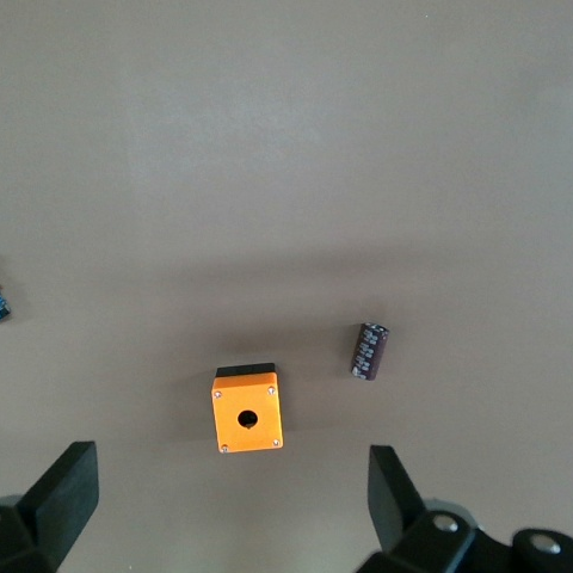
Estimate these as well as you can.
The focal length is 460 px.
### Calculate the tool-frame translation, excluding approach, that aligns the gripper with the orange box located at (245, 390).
left: 11 millimetres; down: 90 millimetres

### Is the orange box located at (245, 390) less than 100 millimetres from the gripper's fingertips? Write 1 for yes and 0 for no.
0

